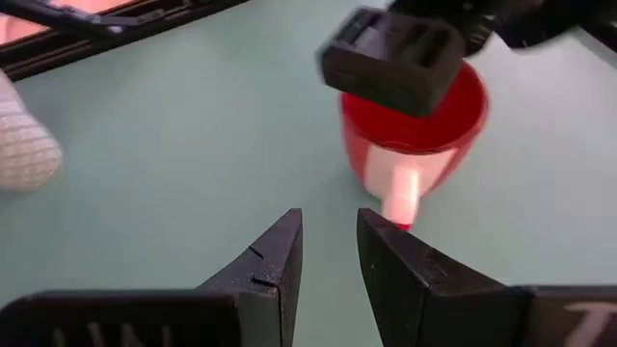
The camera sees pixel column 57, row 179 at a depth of 32.9 cm.
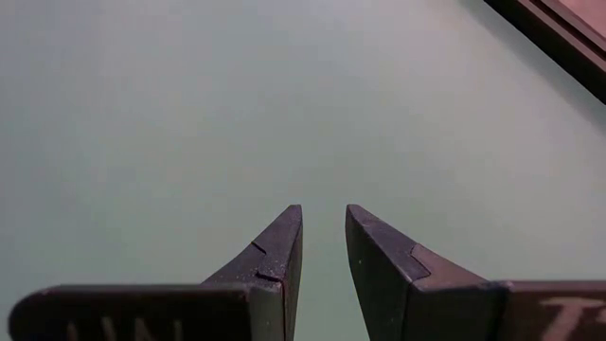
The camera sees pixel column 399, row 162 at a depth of 21.7 cm.
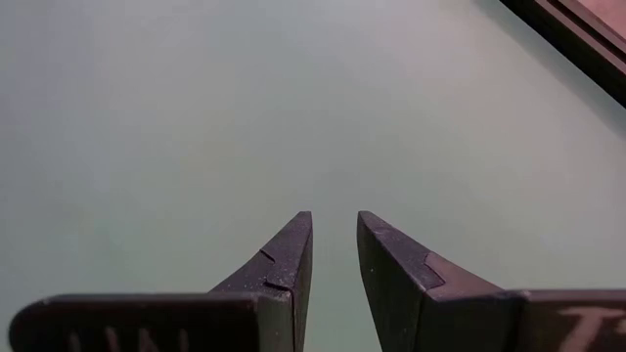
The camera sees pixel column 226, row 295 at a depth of 3.7 cm.
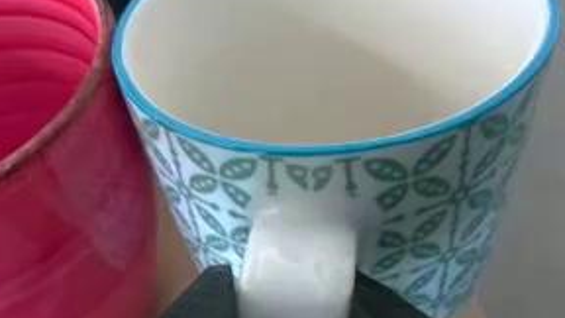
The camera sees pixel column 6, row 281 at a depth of 12.0 cm.
